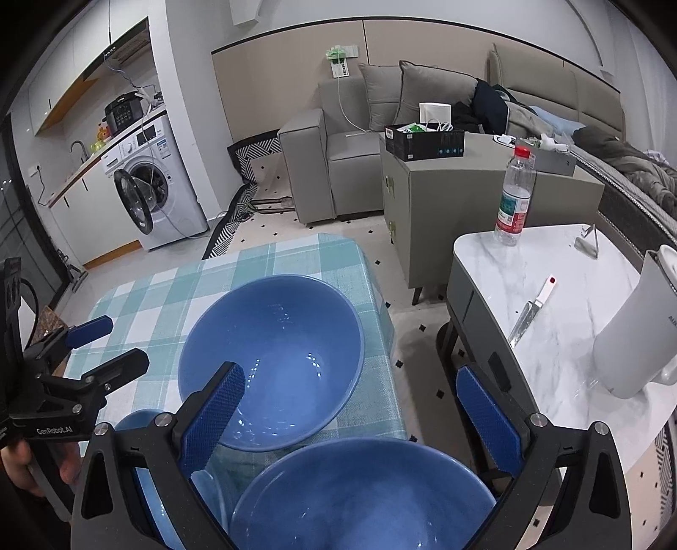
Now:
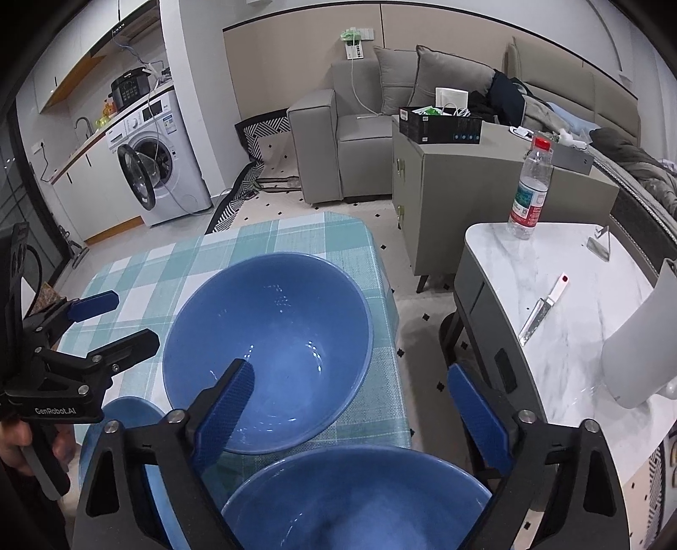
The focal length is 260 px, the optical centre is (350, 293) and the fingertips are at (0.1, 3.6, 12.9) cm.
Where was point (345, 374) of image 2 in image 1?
[341, 379]
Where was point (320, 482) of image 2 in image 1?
[322, 476]
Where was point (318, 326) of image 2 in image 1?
[316, 339]
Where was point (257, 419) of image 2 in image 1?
[265, 425]
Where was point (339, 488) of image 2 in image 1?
[342, 481]
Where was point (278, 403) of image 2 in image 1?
[283, 410]
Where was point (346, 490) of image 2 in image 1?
[348, 483]
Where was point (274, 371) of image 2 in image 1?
[278, 381]
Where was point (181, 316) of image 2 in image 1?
[191, 336]
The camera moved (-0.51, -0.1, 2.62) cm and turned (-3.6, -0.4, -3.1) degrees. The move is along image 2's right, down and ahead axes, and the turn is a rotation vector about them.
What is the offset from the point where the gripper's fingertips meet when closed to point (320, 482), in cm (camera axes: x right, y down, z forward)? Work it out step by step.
Match in image 1: (322, 476)
Lens distortion: too large to triangulate
Estimated depth ≈ 12.9 cm
Right of the camera ≈ -1.9 cm
Down from the camera ≈ 11.8 cm
Offset = (right, down, depth) - fingertips = (-1.9, 11.8, 12.9) - (0.1, 3.6, 12.9) = (-2.0, 8.2, 0.0) cm
Would closing now pinch that exact spot? no
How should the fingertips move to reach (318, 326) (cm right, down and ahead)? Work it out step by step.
Match in image 1: (316, 339)
Lens distortion: small
Corrected for the turn = (316, 339) rotated by (3.6, 0.4, 3.1) degrees = (316, 320)
Disparity in y = 320 - 326 = -6 px, too small to triangulate
Estimated depth ≈ 22.7 cm
Right of the camera = (x - centre x) · depth / focal length = (318 - 350) · 22.7 / 260 = -2.8 cm
Down from the camera = (y - centre y) · depth / focal length = (326 - 293) · 22.7 / 260 = 2.9 cm
Offset = (right, down, depth) - fingertips = (-2.8, 2.9, 22.7) - (0.1, 3.6, 12.9) = (-2.9, -0.7, 9.8) cm
Would closing now pinch that exact spot? no
